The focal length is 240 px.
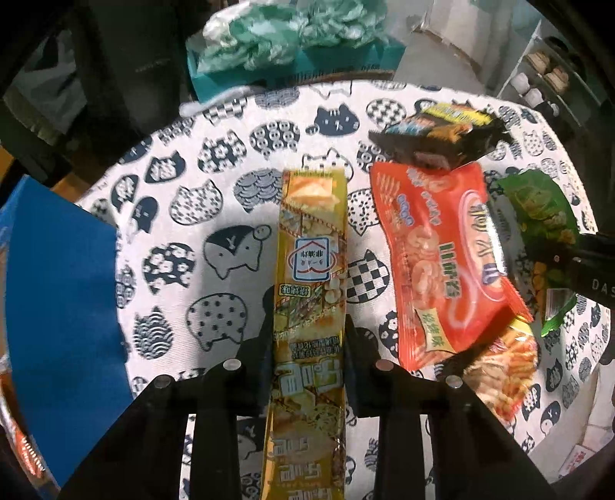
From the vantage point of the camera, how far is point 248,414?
6.5 centimetres

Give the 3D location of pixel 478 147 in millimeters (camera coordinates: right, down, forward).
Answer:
(125, -81, 123)

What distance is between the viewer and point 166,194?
15.9 centimetres

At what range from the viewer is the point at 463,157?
0.400ft

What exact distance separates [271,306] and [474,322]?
135 millimetres

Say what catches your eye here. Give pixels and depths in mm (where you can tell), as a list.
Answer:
- teal box (346, 62): 255 mm
- shelf (545, 77)

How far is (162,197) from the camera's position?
15.8 centimetres

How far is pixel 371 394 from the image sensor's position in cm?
6.9

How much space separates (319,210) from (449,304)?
0.327 feet

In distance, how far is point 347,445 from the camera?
126 mm

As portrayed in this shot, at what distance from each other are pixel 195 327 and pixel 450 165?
7.90 inches

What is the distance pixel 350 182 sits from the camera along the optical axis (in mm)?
175

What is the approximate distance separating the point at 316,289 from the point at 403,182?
100 mm

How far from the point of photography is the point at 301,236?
0.368 ft

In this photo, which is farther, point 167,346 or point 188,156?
point 188,156

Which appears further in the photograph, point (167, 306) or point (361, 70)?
point (361, 70)

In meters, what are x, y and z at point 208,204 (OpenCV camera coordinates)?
(-0.073, -0.041, 0.163)
